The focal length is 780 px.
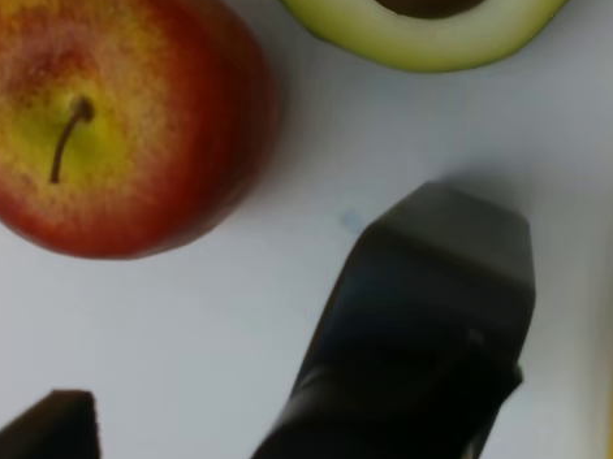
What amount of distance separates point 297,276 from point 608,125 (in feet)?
0.338

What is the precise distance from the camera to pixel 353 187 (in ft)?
0.789

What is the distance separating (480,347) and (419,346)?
1.6 centimetres

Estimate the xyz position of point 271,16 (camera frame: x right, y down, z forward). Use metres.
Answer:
(-0.011, -0.065, 0.240)

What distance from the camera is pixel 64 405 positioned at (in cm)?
11.7

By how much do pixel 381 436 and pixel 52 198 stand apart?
0.117 m

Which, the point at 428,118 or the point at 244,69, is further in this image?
the point at 428,118

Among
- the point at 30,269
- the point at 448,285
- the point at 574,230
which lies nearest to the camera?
the point at 448,285

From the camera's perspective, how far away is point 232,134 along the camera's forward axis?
0.631 feet

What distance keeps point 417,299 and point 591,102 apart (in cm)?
11.7

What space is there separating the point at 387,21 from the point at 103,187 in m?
0.082

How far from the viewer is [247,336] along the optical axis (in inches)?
10.11

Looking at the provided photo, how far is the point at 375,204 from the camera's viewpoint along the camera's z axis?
23.9 centimetres

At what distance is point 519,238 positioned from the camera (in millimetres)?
194

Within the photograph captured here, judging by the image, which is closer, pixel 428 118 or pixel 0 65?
pixel 0 65

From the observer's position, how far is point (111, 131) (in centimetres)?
18.9

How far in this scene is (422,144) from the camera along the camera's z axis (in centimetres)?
23.3

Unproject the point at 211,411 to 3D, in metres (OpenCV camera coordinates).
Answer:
(-0.032, 0.061, 0.264)

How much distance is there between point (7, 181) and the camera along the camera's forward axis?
0.192 meters

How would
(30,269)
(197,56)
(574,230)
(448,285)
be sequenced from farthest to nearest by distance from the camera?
(30,269) → (574,230) → (197,56) → (448,285)

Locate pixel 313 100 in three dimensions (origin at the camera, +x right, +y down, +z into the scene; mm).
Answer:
(2, -39, 240)

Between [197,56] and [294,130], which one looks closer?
[197,56]

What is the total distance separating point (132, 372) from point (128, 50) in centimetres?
12.6
